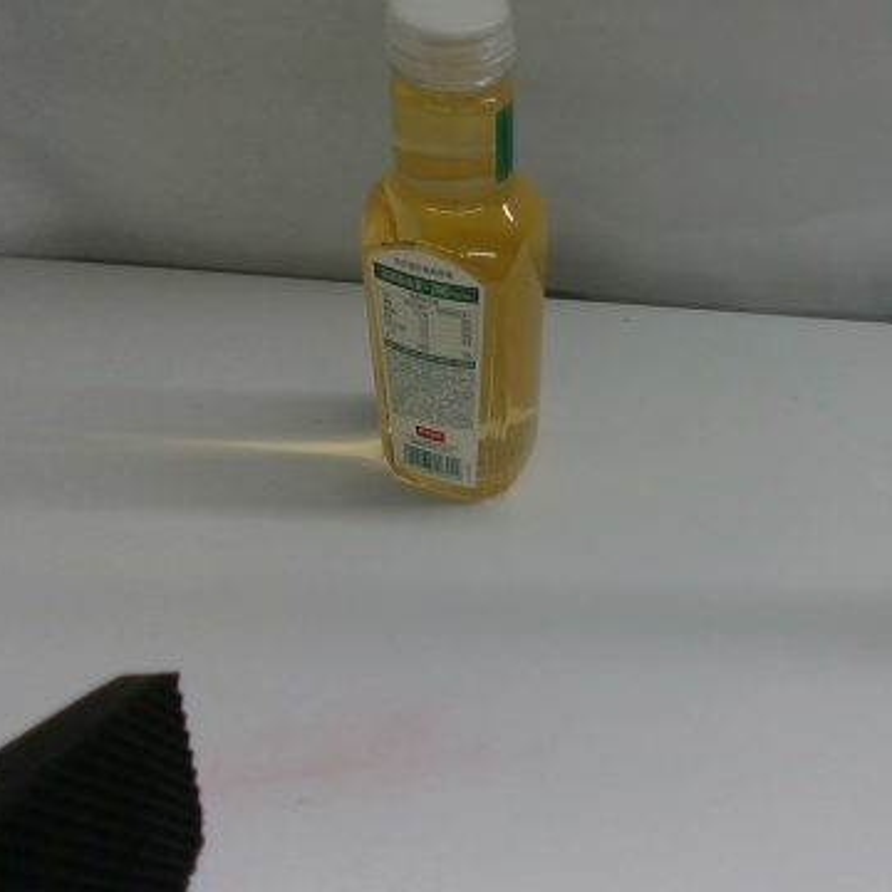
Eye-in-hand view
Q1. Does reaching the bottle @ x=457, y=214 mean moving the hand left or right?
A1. Left, I think.

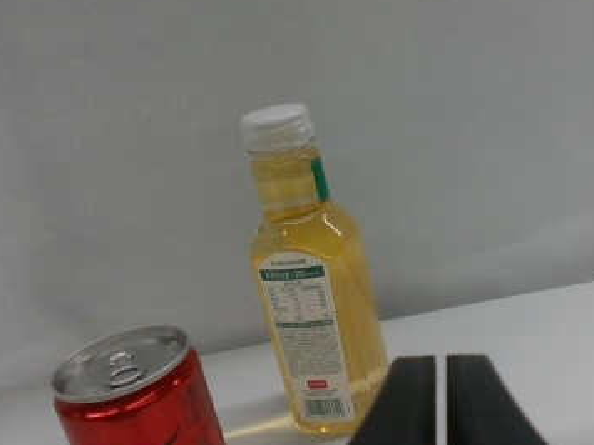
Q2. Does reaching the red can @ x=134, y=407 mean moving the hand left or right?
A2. Left, I think.

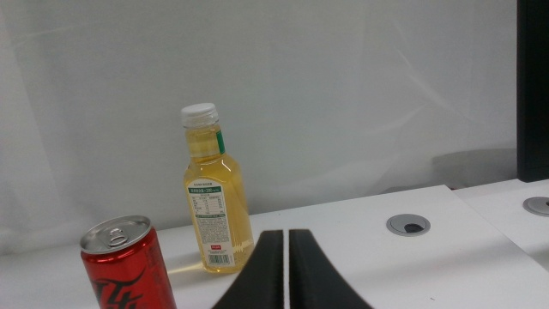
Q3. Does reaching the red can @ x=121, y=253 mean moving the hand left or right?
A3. Left, I think.

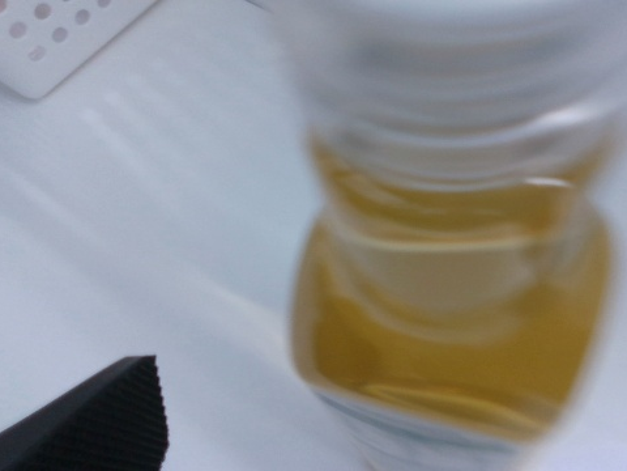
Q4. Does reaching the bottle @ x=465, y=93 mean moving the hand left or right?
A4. Right, I think.

